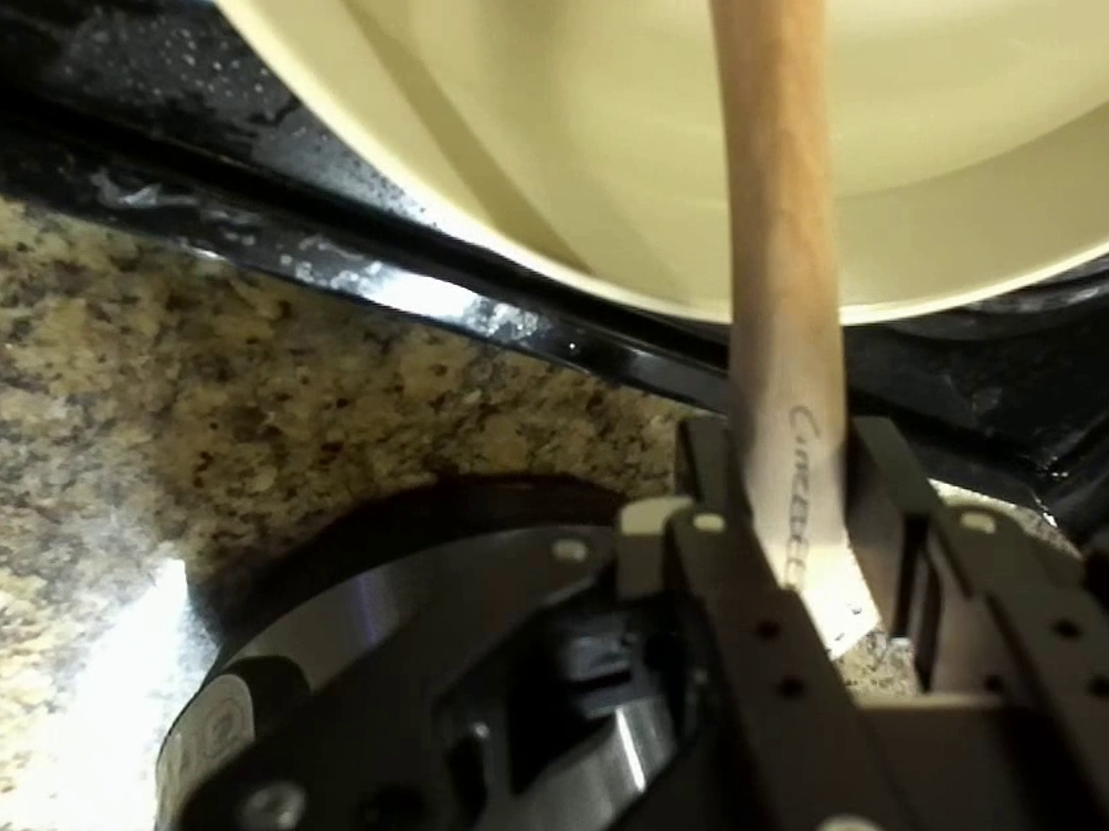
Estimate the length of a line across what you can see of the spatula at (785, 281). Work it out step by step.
Real span ~ 1.7 cm
Edge pixels: (733, 285), (837, 278)
Span in the image = sqrt((837 - 733)**2 + (285 - 278)**2) = 104 px
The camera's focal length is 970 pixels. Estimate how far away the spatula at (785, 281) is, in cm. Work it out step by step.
Depth = focal length * real span / span in the image = 970 * 1.7 / 104 = 15.9 cm
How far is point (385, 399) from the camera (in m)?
0.346
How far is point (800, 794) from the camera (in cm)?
7.4
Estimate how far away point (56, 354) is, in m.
0.291
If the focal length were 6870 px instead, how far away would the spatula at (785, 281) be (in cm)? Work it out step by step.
Depth = focal length * real span / span in the image = 6870 * 1.7 / 104 = 112.3 cm
